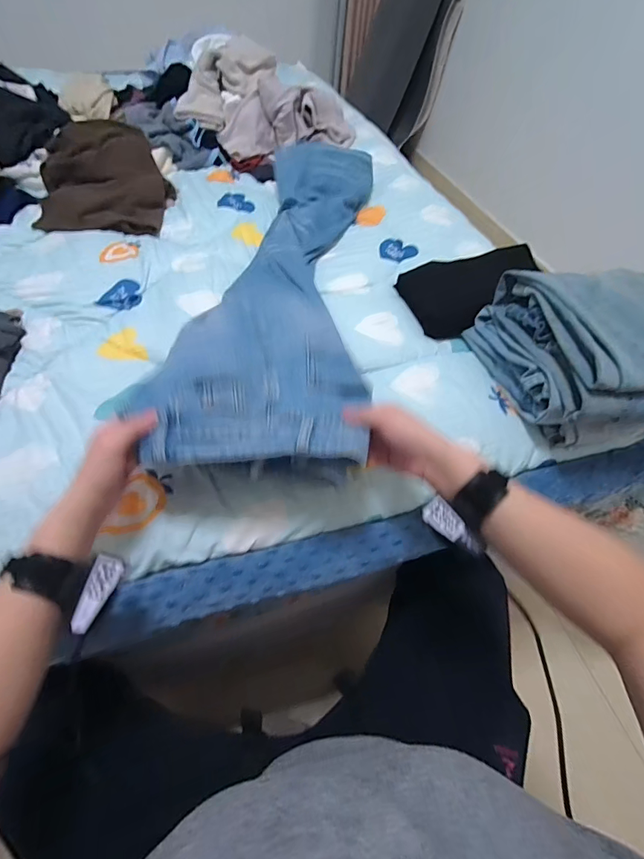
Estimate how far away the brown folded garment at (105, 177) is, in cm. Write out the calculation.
Opposite edges: (43, 198), (175, 198)
True span ≈ 29.5 cm
Span in the image = 175 - 43 = 132 px
Focal length ≈ 390 px
Depth = focal length * true span / span in the image = 390 * 29.5 / 132 = 87.2 cm
